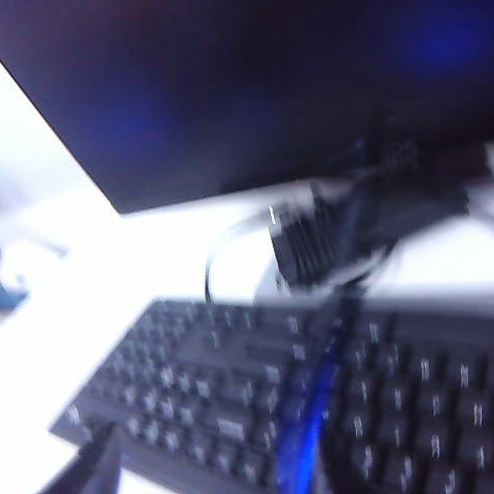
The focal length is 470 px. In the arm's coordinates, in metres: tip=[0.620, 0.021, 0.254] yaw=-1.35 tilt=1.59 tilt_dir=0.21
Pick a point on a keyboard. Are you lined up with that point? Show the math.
Keyboard: at (345, 395)
Where the gripper would land if it went straight down: below the picture
Gap right in the picture ≈ -0.007 m
Gap up in the picture ≈ 0.116 m
Picture right, in the arm's axes = (cos(yaw), sin(yaw)) = (cos(-1.35), sin(-1.35)) = (0.219, -0.976)
Picture up, in the arm's axes = (-sin(yaw), cos(yaw)) = (0.976, 0.219)
Move = gap right * picture right + gap up * picture up = -0.007 * (0.219, -0.976) + 0.116 * (0.976, 0.219) = (0.112, 0.032) m
Target = tip + move = (0.620, 0.021) + (0.112, 0.032) = (0.732, 0.053) m
Length of the move = sqrt(0.112^2 + 0.032^2) = 0.116 m
Lined up (within 0.02 m)? 0.116 >= 0.02, so no
